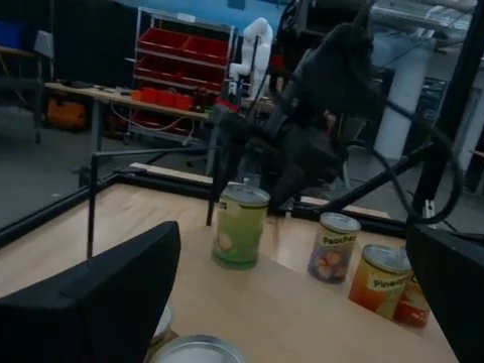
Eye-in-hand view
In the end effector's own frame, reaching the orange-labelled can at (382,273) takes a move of 0.134 metres to the right, 0.199 metres down and 0.264 metres forward.
